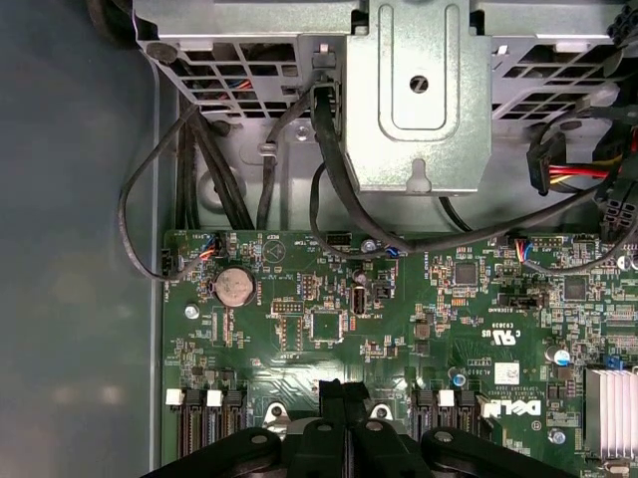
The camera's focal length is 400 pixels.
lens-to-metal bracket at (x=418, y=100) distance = 12.9 cm
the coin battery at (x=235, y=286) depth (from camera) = 20.6 cm
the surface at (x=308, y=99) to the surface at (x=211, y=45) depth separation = 4.2 cm
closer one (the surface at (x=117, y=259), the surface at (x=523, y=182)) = The surface at (x=117, y=259)
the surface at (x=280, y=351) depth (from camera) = 21.1 cm
